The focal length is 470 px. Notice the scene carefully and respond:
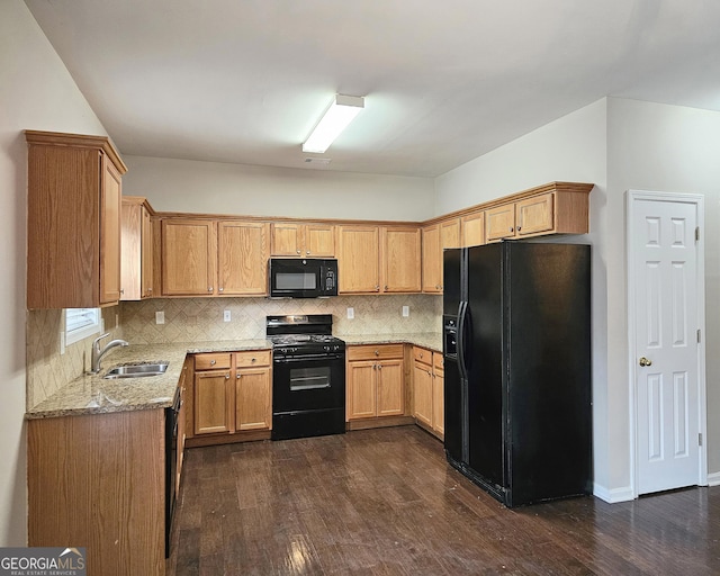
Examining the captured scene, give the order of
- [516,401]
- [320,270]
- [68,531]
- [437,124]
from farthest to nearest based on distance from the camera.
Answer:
[320,270]
[437,124]
[516,401]
[68,531]

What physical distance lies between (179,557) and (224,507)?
587mm

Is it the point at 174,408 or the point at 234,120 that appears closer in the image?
the point at 174,408

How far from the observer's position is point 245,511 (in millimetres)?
3098

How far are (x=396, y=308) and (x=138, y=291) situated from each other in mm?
2903

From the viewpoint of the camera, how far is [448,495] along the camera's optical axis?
3.33 metres

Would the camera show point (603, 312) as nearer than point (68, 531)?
No

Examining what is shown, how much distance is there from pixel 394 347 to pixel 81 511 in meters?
3.24

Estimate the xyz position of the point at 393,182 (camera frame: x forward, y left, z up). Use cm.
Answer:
(559, -39, 125)

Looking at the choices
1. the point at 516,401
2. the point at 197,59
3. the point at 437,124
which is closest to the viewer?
the point at 197,59

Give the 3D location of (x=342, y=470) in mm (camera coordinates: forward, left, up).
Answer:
(3789, 140, -1470)

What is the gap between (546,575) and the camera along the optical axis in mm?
2369

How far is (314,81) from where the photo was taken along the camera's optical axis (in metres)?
2.99

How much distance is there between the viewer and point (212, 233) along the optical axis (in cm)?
470

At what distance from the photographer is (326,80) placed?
9.76 ft

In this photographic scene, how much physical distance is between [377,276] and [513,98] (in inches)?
97.0

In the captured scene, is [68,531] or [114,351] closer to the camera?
[68,531]

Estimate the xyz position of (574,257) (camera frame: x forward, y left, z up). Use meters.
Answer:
(3.29, -1.49, 0.22)

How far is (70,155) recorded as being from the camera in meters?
2.21

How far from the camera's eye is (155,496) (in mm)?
2326

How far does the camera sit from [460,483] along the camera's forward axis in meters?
3.54

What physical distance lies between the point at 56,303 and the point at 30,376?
1.23ft

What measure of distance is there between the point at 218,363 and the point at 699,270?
13.1 feet
